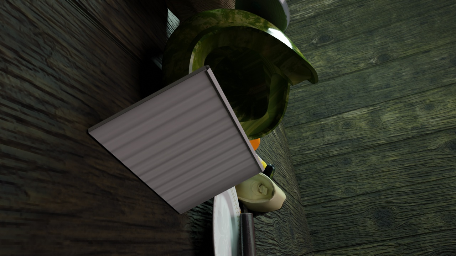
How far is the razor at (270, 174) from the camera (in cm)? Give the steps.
Opposite edges: (273, 164), (256, 215)
Physical size parallel to the image plane ≈ 14.7 cm
Size in the image = √((273 - 256)² + (215 - 164)²) = 54 px
Focal length ≈ 330 px
Distance from the camera = focal length × physical size / size in the image = 330 × 14.7 / 54 = 89.8 cm
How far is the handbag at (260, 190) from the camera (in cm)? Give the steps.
Opposite edges: (243, 204), (278, 186)
Physical size parallel to the image plane ≈ 9.5 cm
Size in the image = √((278 - 243)² + (204 - 186)²) = 39 px
Distance from the camera = focal length × physical size / size in the image = 330 × 9.5 / 39 = 80.4 cm
